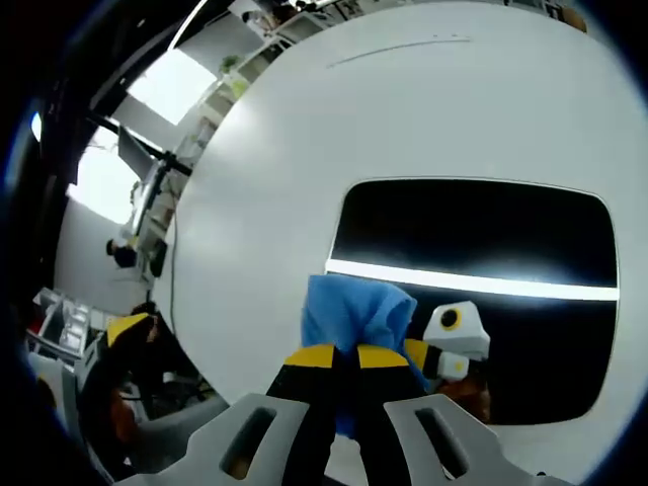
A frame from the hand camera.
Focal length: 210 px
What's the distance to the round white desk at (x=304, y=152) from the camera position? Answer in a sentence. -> Relative to the camera, the round white desk at (x=304, y=152) sits at a depth of 23.6 centimetres.
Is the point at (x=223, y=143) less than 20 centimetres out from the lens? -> No.
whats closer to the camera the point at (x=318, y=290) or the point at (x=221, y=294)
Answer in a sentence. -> Of the point at (x=318, y=290) and the point at (x=221, y=294), the one in front from the camera's view is the point at (x=318, y=290).
